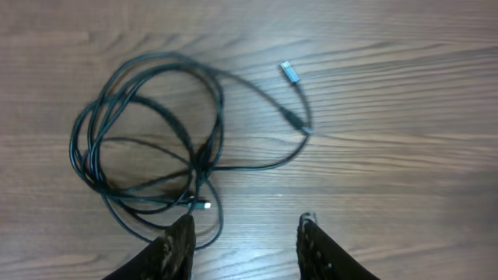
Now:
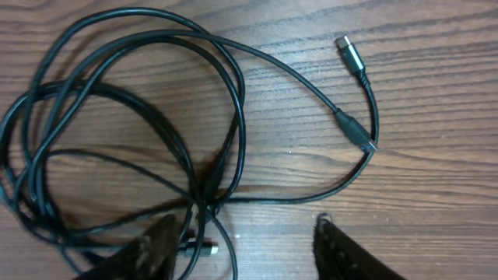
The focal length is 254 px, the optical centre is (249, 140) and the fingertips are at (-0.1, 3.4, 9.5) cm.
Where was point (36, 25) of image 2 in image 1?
[100, 64]
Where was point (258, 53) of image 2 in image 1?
[231, 74]
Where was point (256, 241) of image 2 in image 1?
[235, 199]
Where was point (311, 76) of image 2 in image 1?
[264, 87]
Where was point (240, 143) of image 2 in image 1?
[221, 131]
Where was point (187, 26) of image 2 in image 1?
[187, 60]
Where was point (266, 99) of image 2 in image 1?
[237, 103]
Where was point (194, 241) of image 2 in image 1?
[192, 198]
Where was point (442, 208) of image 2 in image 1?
[364, 174]
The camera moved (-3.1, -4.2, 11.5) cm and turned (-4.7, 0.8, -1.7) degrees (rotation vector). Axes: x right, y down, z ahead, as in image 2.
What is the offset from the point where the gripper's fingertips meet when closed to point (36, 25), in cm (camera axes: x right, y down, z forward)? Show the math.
Same point in image 1: (100, 64)
Lens distortion: small
Without the rotation = (100, 64) rotated by (4.7, -0.8, 1.7) degrees = (93, 35)
Shift in x = 93 − 36 = 57 px
Pixels from centre = 93 − 249 = -156 px
Depth = (focal length × move right − pixels from centre × move ahead) ÷ shift = (254 × (-3.1) − (-156) × 11.5) ÷ 57 = (-787.4 − (-1794)) ÷ 57 = 1006.6 ÷ 57 = 17.7 cm
Right of the camera ≈ -15.1 cm
Down from the camera ≈ -8.2 cm
Offset = (right, down, depth) − fingertips = (-15.1, -8.2, 17.7) − (-0.1, 3.4, 9.5) = (-15.0, -11.6, 8.2) cm
Between the fingers? no
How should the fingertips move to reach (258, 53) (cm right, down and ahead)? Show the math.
Same point in image 1: (231, 74)
Lens distortion: small
Without the rotation = (231, 74) rotated by (4.7, -0.8, 1.7) degrees = (229, 51)
Shift in x = 229 − 258 = -29 px
Pixels from centre = 229 − 249 = -20 px
Depth = (focal length × move right − pixels from centre × move ahead) ÷ shift = (254 × (-3.1) − (-20) × 11.5) ÷ (-29) = (-787.4 − (-230)) ÷ (-29) = -557.4 ÷ (-29) = 19.2 cm
Right of the camera = (x − centre x) × depth ÷ focal length = (258 − 249) × 19.2 ÷ 254 = 0.7 cm
Down from the camera = (y − centre y) × depth ÷ focal length = (53 − 140) × 19.2 ÷ 254 = -6.6 cm
Offset = (right, down, depth) − fingertips = (0.7, -6.6, 19.2) − (-0.1, 3.4, 9.5) = (0.8, -10.0, 9.7) cm
Between the fingers? no
